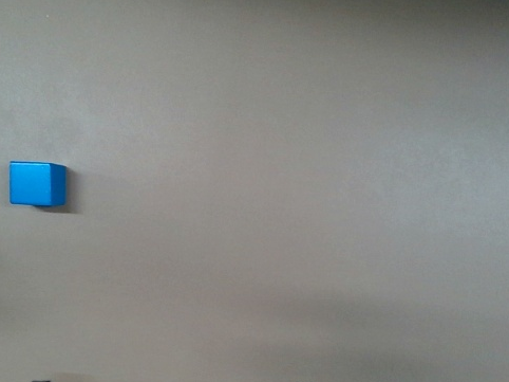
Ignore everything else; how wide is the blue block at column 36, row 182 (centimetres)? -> 6.4 cm.
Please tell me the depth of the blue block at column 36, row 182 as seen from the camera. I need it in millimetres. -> 480 mm.
